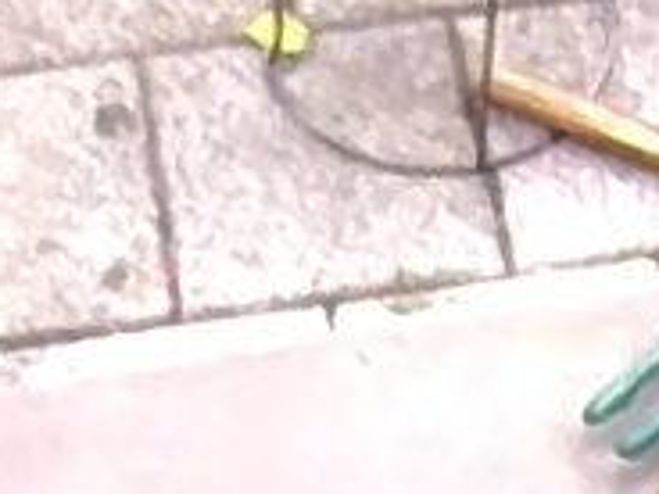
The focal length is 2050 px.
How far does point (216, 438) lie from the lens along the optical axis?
126.2 centimetres

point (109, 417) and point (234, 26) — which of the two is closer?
point (109, 417)

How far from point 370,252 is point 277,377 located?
0.929ft

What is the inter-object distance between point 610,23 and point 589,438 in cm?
52.2

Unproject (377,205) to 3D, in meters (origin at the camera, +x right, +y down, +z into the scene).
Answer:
(0.037, -0.031, 1.559)

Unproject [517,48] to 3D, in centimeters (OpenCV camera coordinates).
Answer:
(14.9, -15.8, 162.2)

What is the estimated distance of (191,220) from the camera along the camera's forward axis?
1554 mm

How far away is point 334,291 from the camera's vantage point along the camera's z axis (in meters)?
1.526

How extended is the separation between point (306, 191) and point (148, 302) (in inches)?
5.86

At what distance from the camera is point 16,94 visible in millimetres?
1620

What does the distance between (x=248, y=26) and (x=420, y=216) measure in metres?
0.223

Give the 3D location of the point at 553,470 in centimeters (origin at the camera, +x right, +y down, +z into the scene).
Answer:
(13.2, 13.1, 120.8)

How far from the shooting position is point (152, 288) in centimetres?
152.6

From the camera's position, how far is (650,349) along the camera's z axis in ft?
4.060

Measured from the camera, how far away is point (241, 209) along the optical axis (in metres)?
1.559

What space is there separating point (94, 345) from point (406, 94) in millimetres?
331

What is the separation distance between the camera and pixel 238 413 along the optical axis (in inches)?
49.85

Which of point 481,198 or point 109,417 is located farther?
point 481,198

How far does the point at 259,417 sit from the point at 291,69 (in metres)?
0.441

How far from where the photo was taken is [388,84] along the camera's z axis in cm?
162.5
